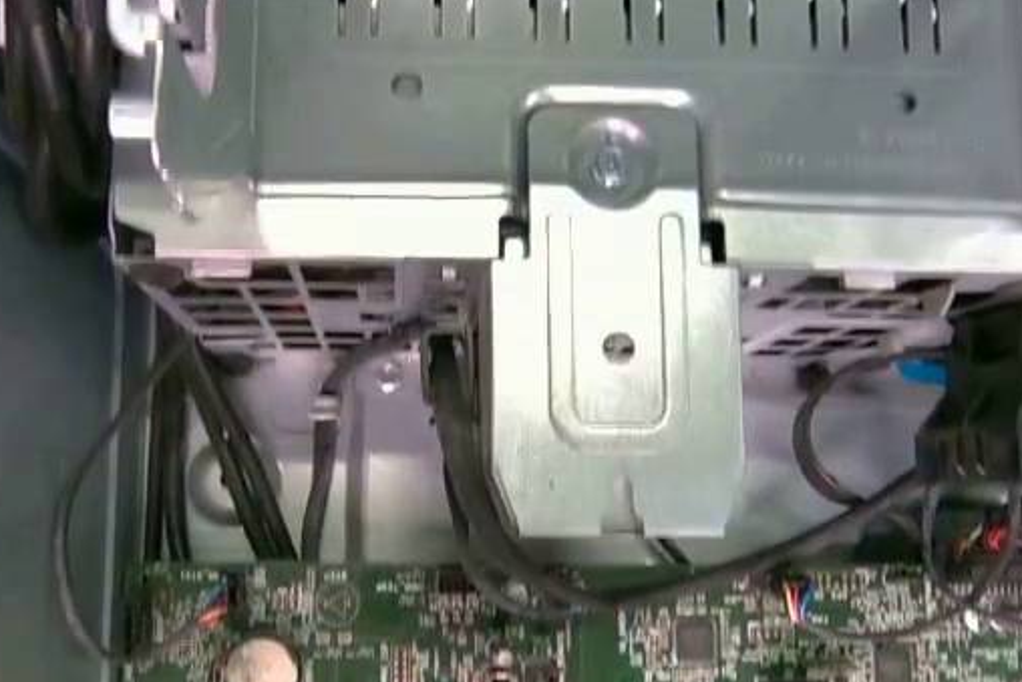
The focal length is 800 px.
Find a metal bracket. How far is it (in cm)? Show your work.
Location: (610, 371)
Opposite edges: (607, 90), (613, 503)
Span in pixels = sqrt((613 - 607)^2 + (503 - 90)^2) = 413 px
Actual span ≈ 8.1 cm
Depth = focal length * actual span / span in pixels = 800 * 8.1 / 413 = 15.7 cm
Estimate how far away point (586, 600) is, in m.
0.200
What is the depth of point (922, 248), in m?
0.158
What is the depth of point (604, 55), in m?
0.158
